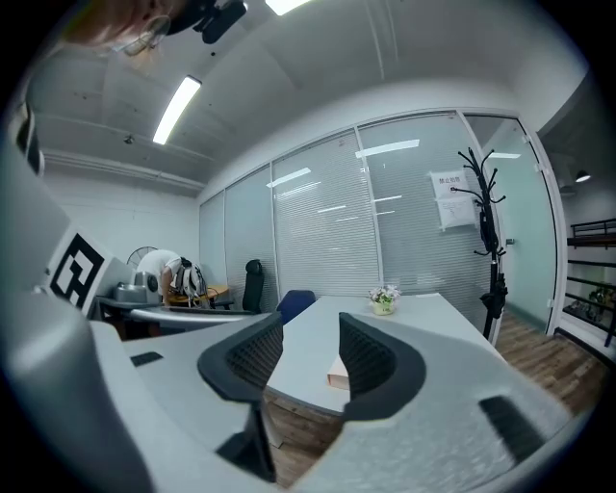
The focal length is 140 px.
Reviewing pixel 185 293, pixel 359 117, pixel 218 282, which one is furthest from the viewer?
pixel 218 282

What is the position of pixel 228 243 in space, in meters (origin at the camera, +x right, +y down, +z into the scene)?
(-1.240, 0.011, 2.055)

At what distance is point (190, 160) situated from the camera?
2.552 m

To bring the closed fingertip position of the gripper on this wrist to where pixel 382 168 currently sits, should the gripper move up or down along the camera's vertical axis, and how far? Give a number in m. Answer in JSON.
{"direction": "up", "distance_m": 0.687}

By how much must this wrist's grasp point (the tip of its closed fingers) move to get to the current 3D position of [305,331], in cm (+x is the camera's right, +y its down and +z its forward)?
(-1.3, 41.6, 58.5)

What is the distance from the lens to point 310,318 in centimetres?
85.8

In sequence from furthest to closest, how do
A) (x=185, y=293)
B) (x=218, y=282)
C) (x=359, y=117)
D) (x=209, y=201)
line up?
1. (x=209, y=201)
2. (x=218, y=282)
3. (x=185, y=293)
4. (x=359, y=117)

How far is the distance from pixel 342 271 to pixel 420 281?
64.7 centimetres

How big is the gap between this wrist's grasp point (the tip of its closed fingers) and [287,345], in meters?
0.633

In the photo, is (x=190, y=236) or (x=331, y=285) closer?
(x=331, y=285)

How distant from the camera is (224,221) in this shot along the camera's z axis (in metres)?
2.143

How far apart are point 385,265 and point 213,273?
104.68 inches

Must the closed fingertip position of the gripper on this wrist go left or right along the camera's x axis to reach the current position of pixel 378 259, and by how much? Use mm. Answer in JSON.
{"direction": "right", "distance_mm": 564}

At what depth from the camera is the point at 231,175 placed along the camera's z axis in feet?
7.042

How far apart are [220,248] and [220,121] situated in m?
2.390

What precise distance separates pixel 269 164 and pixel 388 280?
187.3 cm

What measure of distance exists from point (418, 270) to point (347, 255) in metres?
0.584

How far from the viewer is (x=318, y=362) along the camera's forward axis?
448 mm

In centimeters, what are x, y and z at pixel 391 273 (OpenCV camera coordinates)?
(65.5, 25.3, 105.9)

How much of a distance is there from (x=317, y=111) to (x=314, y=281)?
78.29 inches

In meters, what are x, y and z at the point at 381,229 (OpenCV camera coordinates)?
(0.587, -0.104, 1.107)

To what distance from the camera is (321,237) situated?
135.0 centimetres

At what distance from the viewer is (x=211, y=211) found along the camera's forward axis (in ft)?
7.958

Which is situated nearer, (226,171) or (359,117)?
(359,117)

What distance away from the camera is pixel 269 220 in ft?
5.422

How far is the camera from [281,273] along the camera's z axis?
5.111 ft
